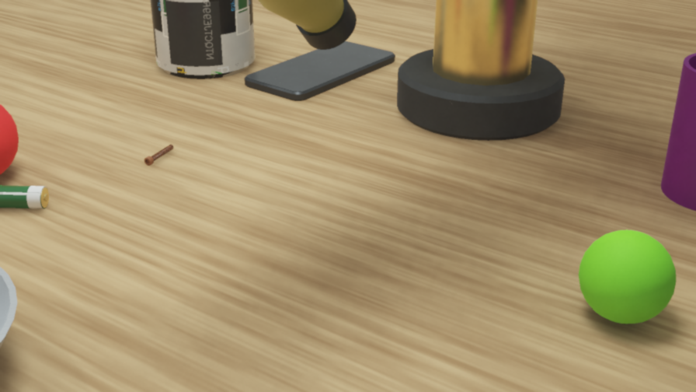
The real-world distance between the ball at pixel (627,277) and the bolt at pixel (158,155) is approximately three hundred forty-one millimetres.
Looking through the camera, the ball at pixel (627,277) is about four hundred twenty-two millimetres away.
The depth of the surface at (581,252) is five hundred twelve millimetres.
